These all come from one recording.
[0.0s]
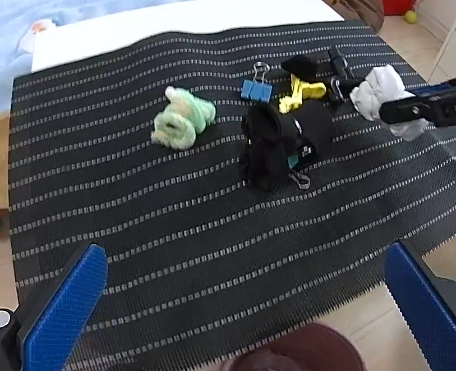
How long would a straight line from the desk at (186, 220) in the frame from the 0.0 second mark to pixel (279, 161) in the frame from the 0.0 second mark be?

7.1 cm

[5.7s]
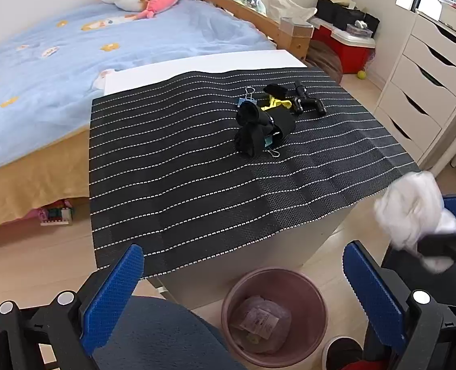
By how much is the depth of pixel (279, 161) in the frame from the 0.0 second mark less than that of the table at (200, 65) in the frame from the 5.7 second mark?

19.8 cm

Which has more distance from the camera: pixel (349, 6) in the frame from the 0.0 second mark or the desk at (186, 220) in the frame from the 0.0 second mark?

pixel (349, 6) in the frame from the 0.0 second mark

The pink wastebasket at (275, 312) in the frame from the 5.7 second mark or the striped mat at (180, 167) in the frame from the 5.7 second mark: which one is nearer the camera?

the striped mat

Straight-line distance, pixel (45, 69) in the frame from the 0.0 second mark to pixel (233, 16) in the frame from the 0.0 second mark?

22.7 cm

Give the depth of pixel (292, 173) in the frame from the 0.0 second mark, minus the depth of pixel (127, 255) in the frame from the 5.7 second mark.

15.6 cm

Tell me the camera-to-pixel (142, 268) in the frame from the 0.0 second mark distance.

20.5 cm

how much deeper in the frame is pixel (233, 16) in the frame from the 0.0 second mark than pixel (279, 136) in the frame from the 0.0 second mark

17.6 cm

